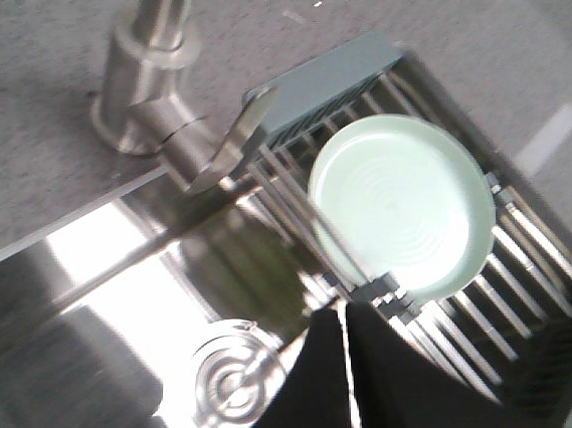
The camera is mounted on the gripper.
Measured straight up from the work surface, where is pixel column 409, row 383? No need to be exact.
About 24 cm.
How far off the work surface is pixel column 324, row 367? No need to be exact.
About 22 cm.
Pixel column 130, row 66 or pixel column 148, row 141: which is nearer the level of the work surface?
Pixel column 148, row 141.
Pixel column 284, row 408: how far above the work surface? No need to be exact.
About 23 cm.
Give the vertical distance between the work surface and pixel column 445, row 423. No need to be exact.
About 25 cm.
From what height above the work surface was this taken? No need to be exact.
About 30 cm.
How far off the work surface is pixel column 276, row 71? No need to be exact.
About 0 cm.
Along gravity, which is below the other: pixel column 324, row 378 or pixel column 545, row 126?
Pixel column 545, row 126.
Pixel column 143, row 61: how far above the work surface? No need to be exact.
About 9 cm.
